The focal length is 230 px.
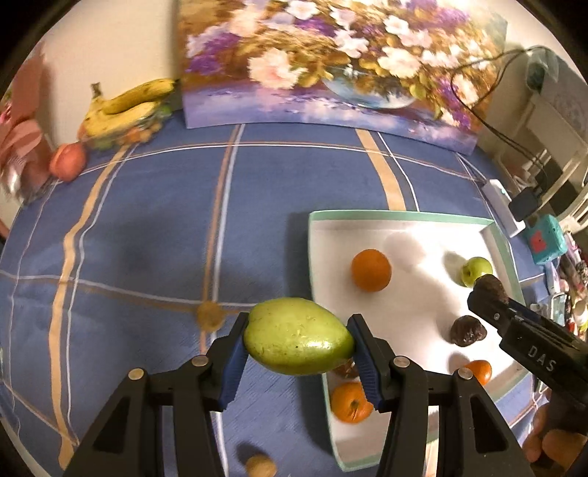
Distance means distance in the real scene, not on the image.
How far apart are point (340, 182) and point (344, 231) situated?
2.84 inches

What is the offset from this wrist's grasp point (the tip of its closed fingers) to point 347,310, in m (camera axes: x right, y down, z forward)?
(0.046, 0.013, 0.066)

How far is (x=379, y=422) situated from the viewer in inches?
5.97

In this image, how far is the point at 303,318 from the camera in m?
0.095

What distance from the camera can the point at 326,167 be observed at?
10.77 inches

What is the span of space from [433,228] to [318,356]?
9.37 inches

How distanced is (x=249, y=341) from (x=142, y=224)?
21.6cm

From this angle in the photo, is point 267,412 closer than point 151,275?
Yes

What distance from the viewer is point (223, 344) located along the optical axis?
3.40 inches

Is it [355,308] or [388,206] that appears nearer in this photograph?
[355,308]

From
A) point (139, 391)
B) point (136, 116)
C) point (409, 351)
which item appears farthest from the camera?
point (136, 116)

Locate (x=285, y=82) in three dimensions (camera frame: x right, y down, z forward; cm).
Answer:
(-1.8, -26.8, 26.9)

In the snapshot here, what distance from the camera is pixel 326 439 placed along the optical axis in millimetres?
144

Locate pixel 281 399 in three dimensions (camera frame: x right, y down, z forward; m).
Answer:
(-0.013, 0.117, 0.160)

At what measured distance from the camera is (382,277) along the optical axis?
18.6 cm

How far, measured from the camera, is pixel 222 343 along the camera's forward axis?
87mm

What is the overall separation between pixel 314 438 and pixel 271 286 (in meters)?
0.143

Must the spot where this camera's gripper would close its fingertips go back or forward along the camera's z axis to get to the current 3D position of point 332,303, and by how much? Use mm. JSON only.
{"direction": "forward", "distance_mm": 68}

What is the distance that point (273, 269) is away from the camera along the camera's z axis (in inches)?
8.28

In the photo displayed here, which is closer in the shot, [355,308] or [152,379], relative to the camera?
[152,379]

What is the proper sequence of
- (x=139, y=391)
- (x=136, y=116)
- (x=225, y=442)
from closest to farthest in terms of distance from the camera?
(x=139, y=391), (x=225, y=442), (x=136, y=116)

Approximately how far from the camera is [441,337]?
0.623 feet

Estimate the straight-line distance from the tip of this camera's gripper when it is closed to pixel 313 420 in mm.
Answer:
104

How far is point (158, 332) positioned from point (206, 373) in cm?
14.1

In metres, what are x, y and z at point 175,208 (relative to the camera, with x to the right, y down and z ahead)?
(-0.141, -0.057, 0.230)

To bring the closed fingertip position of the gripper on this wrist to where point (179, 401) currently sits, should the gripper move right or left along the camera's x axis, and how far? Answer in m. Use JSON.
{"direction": "left", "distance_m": 0.037}

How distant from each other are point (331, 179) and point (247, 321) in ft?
0.701
